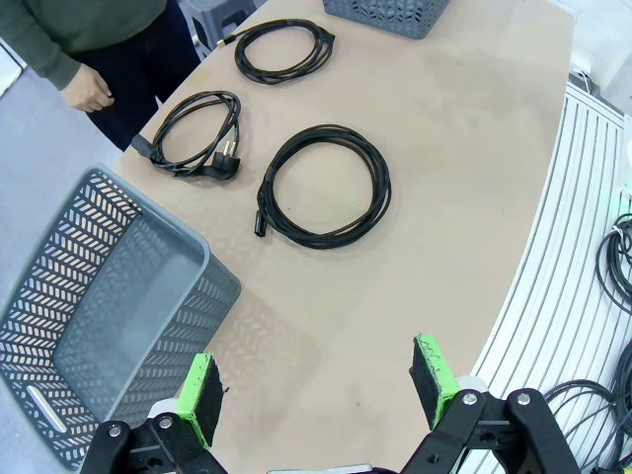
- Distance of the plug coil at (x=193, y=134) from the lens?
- ~498 millimeters
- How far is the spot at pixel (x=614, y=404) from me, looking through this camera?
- ~444 millimeters
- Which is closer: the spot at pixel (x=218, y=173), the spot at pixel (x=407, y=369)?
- the spot at pixel (x=407, y=369)
